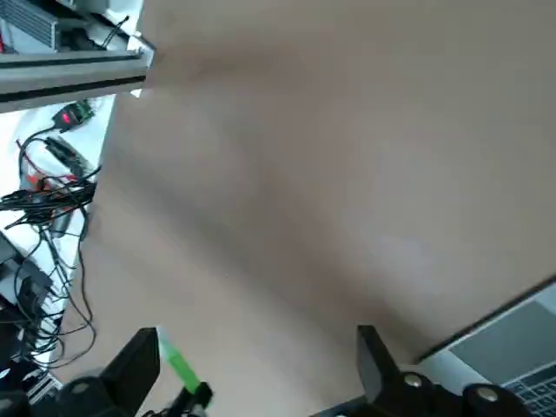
| the spot at pixel <325, 391> camera depth | 62 cm |
| depth excess of the spot at pixel <328, 377> over the spot at pixel <414, 278> | 15 cm |
| distance from camera to the spot at pixel <411, 142> | 38 cm |
| the spot at pixel <541, 276> depth value | 39 cm |
| the spot at pixel <159, 137> depth (from camera) | 52 cm |
| the spot at pixel <486, 294> range from camera | 43 cm |
